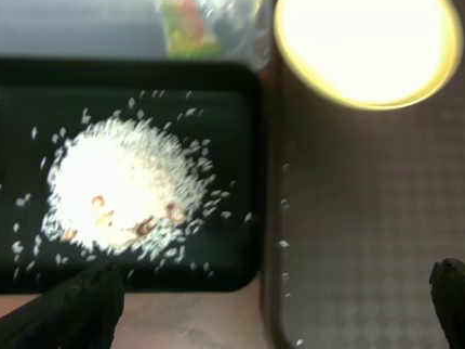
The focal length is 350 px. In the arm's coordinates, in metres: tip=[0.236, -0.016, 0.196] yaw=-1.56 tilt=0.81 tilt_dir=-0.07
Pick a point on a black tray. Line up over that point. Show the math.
Black tray: pixel (40, 90)
Going straight down, the gripper lands at: (251, 280)
Gap right in the picture ≈ -0.201 m
Gap up in the picture ≈ 0.162 m
Picture right, in the arm's axes = (cos(yaw), sin(yaw)) = (cos(-1.56), sin(-1.56)) = (0.011, -1.000)
Picture up, in the arm's axes = (-sin(yaw), cos(yaw)) = (1.000, 0.011)
Move = gap right × picture right + gap up × picture up = -0.201 × (0.011, -1.000) + 0.162 × (1.000, 0.011) = (0.160, 0.203) m
Goal = tip + move = (0.236, -0.016) + (0.160, 0.203) = (0.396, 0.187) m
Distance to move = √(0.160² + 0.203²) = 0.258 m
Lined up before moving (within 0.02 m)? 0.258 ≥ 0.02, so no
